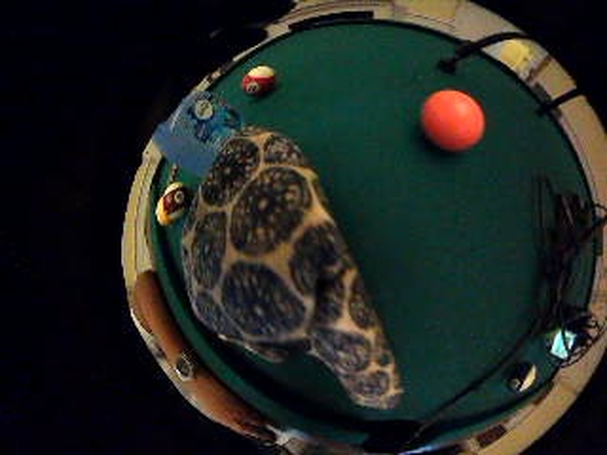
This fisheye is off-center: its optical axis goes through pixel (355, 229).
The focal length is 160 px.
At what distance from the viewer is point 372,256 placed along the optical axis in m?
0.123

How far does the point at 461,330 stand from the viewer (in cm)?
10.6

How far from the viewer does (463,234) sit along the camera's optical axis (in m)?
0.119

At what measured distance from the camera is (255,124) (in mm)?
158

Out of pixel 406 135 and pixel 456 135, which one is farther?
pixel 406 135

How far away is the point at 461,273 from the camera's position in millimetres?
114

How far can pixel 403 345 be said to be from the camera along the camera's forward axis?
109mm

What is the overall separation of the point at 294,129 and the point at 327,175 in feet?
0.267

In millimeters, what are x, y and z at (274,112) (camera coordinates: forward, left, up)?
(158, 116, 166)

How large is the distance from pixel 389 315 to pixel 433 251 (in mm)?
65

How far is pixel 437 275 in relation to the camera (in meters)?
0.115

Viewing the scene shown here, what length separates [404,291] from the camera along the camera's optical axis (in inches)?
4.53

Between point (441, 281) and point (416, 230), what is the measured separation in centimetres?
4.9

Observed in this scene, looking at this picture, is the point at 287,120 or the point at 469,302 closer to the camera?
the point at 469,302

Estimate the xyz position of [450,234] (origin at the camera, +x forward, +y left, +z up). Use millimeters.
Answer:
(121, -83, -4)

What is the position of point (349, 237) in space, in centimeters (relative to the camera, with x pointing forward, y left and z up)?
(12.6, 0.5, -0.7)

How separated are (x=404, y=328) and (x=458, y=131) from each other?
17.3 centimetres

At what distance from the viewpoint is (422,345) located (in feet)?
0.353

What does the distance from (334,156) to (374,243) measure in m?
0.090

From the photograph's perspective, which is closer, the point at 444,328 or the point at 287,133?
the point at 444,328

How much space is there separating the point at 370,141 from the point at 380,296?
0.143 meters
